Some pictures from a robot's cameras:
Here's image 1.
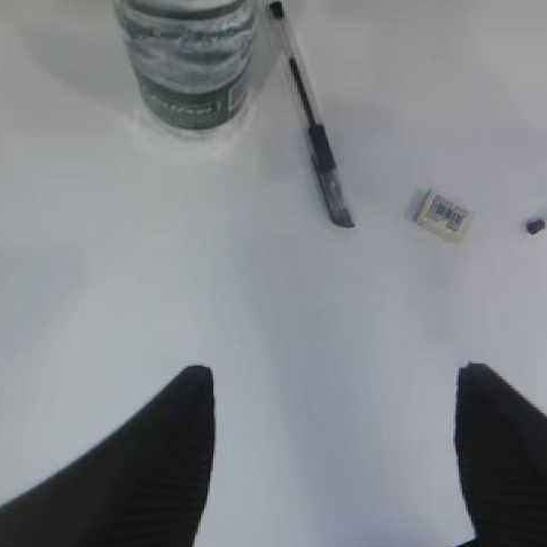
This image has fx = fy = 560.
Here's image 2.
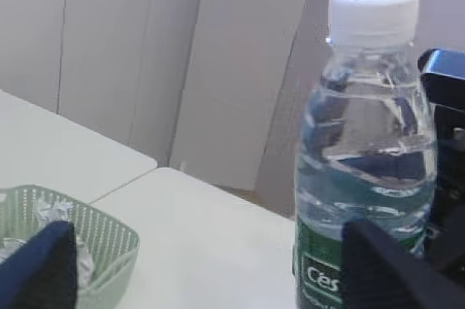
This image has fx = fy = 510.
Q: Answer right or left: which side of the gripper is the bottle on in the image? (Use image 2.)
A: right
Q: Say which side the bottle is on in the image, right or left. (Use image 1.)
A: left
